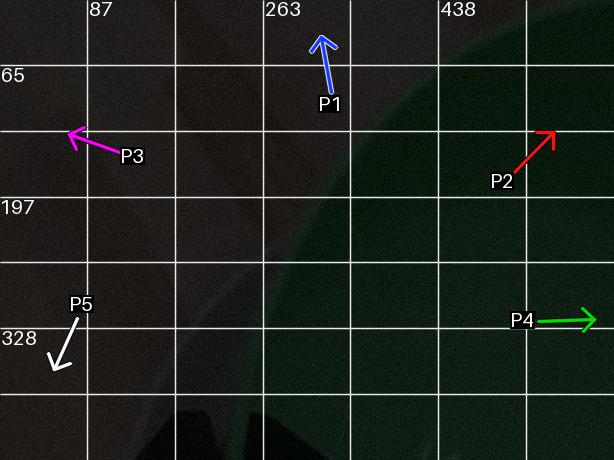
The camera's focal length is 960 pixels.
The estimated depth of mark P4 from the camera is 15.1 cm.
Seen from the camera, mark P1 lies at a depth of 28.9 cm.
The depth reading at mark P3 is 32.5 cm.
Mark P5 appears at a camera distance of 31.2 cm.
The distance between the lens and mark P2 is 14.0 cm.
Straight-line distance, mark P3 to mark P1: 9.4 cm.
